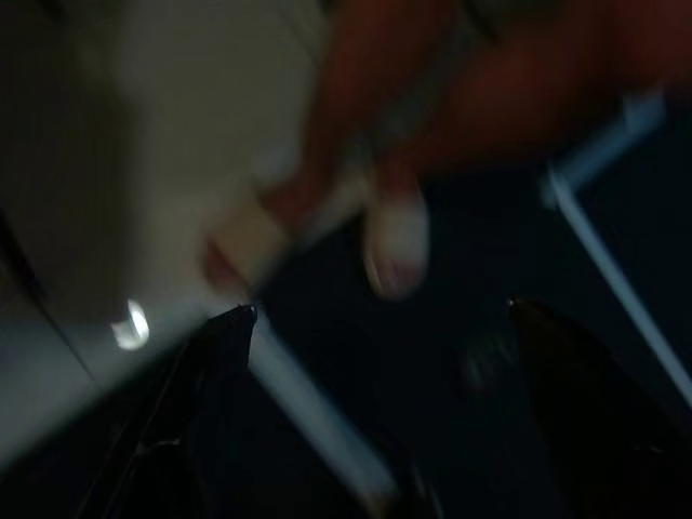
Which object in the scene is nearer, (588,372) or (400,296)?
(588,372)

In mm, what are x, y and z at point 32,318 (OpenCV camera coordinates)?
(-440, 88, 608)

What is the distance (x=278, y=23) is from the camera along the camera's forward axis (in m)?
0.878

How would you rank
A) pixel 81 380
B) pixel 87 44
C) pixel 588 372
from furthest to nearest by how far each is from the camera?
pixel 87 44
pixel 81 380
pixel 588 372

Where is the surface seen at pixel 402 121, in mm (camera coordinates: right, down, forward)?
(106, -262, 863)

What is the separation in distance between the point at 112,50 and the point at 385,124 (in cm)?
55.1

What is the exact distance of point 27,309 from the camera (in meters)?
0.609

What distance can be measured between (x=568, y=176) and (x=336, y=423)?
0.701 meters

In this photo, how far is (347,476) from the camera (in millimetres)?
705

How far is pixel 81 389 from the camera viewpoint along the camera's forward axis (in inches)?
23.91

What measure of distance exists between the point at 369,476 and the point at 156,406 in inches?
28.83

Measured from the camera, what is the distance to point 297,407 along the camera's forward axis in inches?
27.52

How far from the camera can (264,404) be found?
0.685 meters

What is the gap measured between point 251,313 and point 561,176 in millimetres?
981

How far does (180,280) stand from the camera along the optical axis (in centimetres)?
68.0

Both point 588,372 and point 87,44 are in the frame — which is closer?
point 588,372

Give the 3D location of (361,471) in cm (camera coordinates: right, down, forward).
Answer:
(2.1, 35.5, 71.8)

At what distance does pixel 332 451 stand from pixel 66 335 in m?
0.433

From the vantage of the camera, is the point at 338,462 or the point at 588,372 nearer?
the point at 588,372

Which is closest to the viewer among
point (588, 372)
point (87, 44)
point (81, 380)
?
point (588, 372)

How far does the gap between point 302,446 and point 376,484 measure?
0.474 ft

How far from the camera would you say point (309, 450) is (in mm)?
692

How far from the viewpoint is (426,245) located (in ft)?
2.495
